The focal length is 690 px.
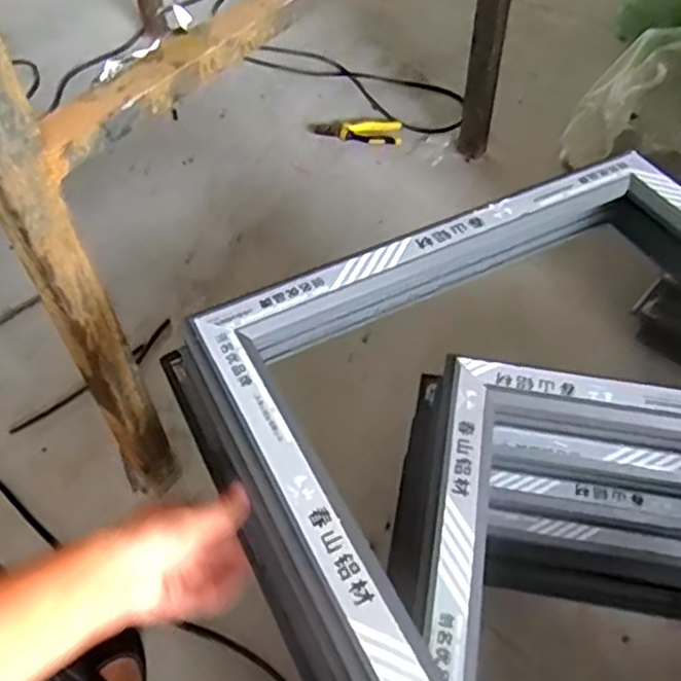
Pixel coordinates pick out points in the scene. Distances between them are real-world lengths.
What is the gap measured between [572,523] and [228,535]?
0.431m

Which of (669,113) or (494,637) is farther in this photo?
(669,113)

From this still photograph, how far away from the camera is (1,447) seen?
1050 mm

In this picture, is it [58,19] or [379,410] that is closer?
[379,410]

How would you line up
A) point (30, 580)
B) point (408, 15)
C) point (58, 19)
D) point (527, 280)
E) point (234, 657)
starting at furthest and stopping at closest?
point (408, 15), point (58, 19), point (527, 280), point (234, 657), point (30, 580)

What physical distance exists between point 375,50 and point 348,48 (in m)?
0.090

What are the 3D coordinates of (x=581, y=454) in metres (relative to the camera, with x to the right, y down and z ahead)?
(0.233, 0.110, 0.667)

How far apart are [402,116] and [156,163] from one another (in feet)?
1.803

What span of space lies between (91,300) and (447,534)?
417mm

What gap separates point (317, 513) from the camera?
0.466 m

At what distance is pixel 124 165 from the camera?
1425 millimetres

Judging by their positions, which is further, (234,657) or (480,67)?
(480,67)

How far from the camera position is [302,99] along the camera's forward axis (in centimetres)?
157.8

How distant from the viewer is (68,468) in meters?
1.054

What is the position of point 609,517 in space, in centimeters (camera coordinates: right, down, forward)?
(29.1, 19.2, 74.5)

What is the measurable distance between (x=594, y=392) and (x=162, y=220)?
97.3 centimetres

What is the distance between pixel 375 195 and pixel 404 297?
0.799 metres

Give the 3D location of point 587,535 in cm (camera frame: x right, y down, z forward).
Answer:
(28.0, 22.1, 78.1)

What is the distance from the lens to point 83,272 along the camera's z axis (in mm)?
673

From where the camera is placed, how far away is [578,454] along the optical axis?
0.667m

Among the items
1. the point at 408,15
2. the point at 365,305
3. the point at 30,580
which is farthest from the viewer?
the point at 408,15

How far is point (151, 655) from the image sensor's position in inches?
35.09

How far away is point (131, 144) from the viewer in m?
1.473
